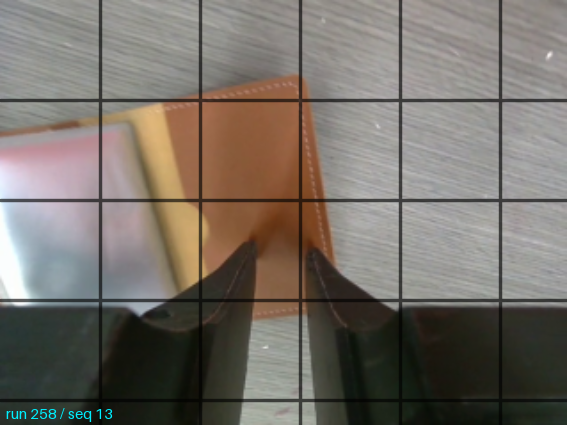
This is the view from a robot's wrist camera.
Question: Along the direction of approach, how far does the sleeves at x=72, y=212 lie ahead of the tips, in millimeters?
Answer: 13

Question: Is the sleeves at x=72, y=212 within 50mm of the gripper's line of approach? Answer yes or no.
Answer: No

